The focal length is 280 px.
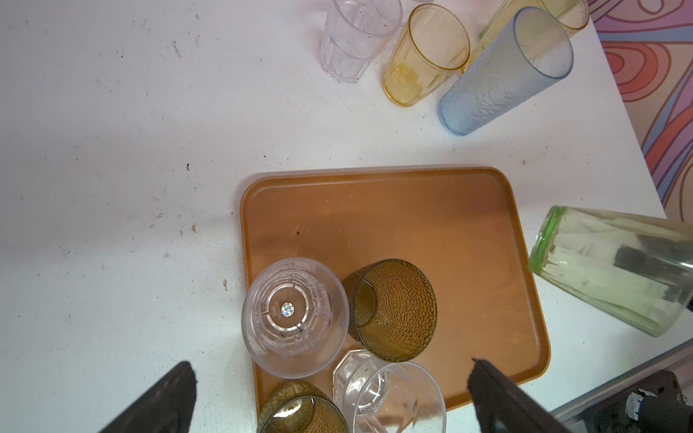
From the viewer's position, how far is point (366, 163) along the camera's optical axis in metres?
0.373

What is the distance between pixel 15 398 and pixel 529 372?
21.23 inches

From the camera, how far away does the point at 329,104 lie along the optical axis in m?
0.372

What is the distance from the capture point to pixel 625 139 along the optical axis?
1.863 ft

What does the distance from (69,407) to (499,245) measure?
49.9 centimetres

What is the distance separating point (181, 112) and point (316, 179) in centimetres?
16.5

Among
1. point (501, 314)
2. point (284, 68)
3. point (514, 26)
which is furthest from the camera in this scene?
point (501, 314)

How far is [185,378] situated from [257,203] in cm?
23.6

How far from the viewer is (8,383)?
0.712ft

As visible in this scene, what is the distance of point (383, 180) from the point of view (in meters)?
0.370

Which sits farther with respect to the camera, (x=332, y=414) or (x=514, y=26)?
(x=514, y=26)

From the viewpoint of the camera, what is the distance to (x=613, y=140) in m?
0.555

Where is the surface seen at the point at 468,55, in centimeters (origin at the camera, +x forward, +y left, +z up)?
(34.0, -14.2, 17.6)

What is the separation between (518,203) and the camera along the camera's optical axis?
44.6cm

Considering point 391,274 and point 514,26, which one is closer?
point 391,274

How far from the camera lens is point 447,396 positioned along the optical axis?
1.109ft

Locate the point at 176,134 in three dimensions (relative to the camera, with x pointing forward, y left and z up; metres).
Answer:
(0.301, 0.187, 0.083)

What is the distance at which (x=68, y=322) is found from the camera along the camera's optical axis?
0.238 meters

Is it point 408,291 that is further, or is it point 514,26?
point 514,26

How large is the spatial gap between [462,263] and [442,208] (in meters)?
0.072

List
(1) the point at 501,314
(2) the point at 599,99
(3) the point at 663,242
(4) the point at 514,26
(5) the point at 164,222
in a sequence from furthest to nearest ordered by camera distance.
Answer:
(2) the point at 599,99
(1) the point at 501,314
(4) the point at 514,26
(5) the point at 164,222
(3) the point at 663,242

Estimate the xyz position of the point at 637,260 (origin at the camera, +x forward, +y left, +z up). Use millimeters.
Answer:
(193, -188, -27)
